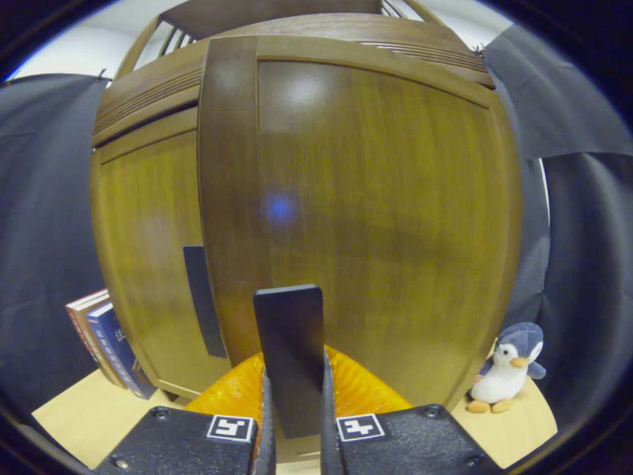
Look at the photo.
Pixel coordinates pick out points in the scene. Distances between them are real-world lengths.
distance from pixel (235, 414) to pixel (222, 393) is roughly 0.7 inches
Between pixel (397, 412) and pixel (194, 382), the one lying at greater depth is pixel (194, 382).
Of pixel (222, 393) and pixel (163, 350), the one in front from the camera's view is pixel (222, 393).
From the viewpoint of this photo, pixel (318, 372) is 4.1 inches away.
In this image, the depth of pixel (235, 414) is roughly 2.5 inches.
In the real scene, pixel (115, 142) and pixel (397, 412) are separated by 16.3 inches, point to point.
